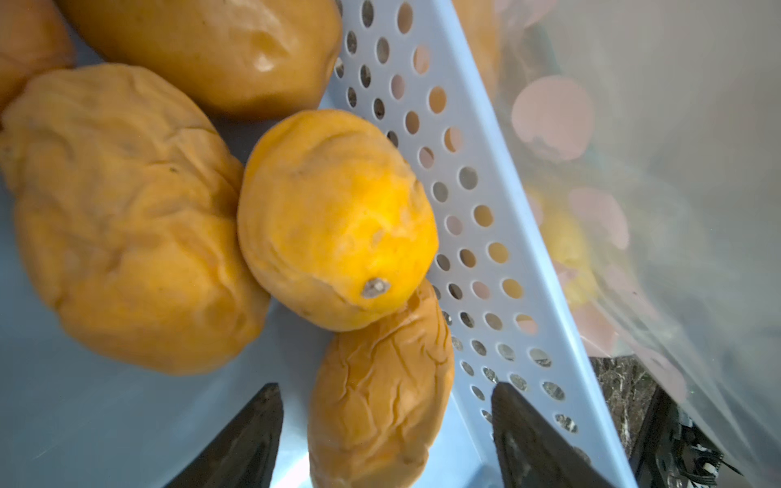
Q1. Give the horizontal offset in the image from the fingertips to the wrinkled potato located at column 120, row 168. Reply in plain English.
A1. The left-right offset of the wrinkled potato located at column 120, row 168 with respect to the end effector is 6.7 centimetres left.

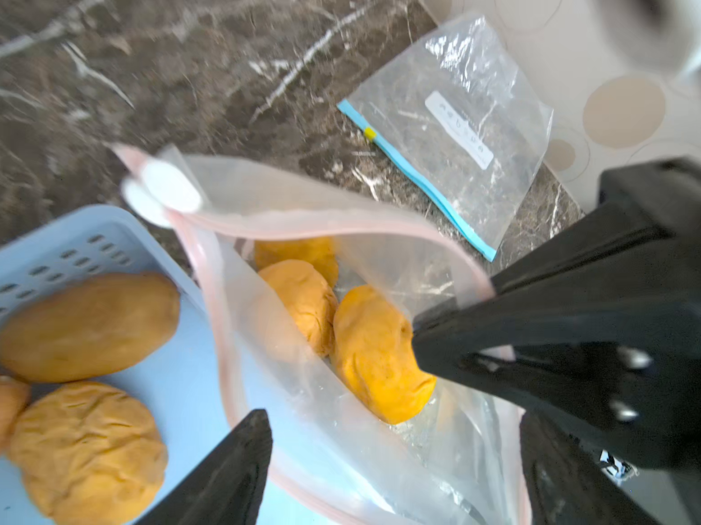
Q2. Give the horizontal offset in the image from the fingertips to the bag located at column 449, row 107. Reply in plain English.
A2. The left-right offset of the bag located at column 449, row 107 with respect to the end effector is 7.8 centimetres right.

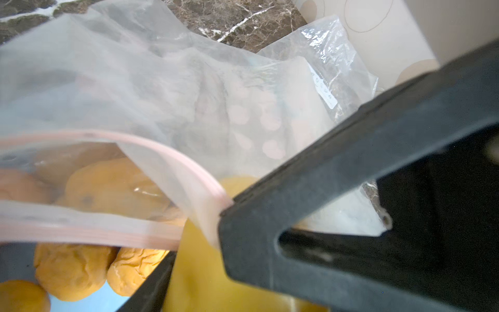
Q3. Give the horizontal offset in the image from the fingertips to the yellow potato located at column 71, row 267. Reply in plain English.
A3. The left-right offset of the yellow potato located at column 71, row 267 with respect to the end effector is 14.6 centimetres left.

